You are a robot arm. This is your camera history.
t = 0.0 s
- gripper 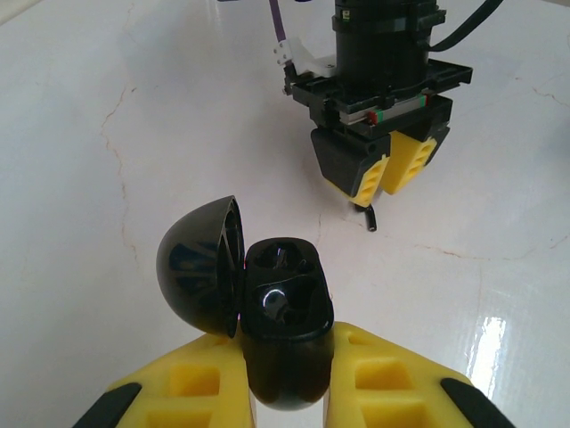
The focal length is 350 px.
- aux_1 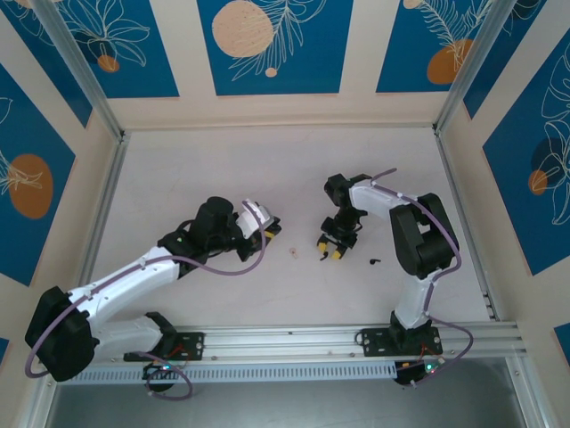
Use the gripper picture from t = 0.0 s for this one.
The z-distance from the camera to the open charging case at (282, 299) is 9 centimeters.
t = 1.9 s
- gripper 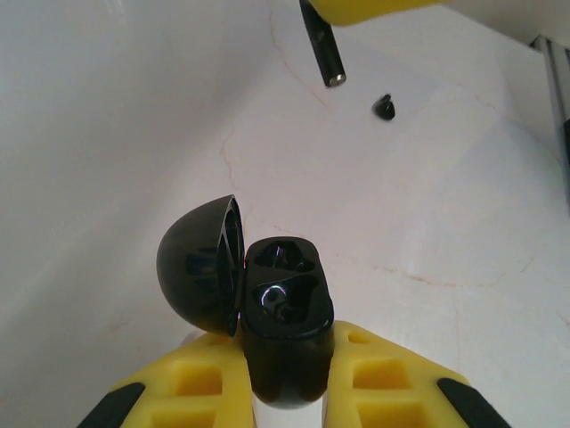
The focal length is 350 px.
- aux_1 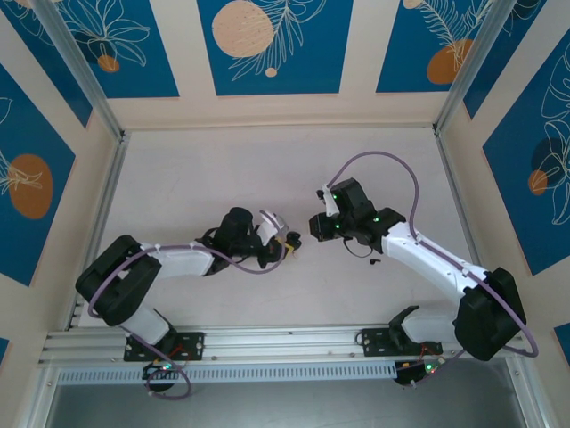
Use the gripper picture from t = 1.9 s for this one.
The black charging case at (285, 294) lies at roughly 8 centimeters from the camera.
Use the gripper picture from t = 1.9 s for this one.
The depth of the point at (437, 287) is 21 centimeters.
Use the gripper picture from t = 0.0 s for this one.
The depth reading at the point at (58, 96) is 38 centimeters.
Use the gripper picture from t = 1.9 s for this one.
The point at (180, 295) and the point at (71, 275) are 12 centimeters apart.
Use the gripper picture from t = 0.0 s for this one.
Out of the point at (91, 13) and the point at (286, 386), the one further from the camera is the point at (91, 13).
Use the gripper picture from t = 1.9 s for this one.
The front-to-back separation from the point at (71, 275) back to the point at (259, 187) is 6 centimeters.
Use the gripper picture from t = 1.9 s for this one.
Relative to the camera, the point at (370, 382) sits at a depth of 7 centimeters.
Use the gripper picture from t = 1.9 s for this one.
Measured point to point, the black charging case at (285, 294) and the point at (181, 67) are 23 centimeters apart.
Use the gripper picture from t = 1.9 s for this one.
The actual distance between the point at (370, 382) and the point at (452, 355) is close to 15 centimeters.
